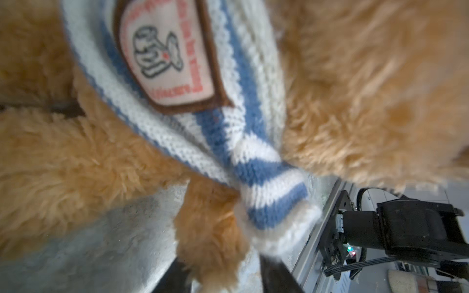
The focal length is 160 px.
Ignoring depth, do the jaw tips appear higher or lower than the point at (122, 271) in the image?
higher
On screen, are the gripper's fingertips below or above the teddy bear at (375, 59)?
below
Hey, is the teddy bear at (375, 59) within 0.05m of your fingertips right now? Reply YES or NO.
NO
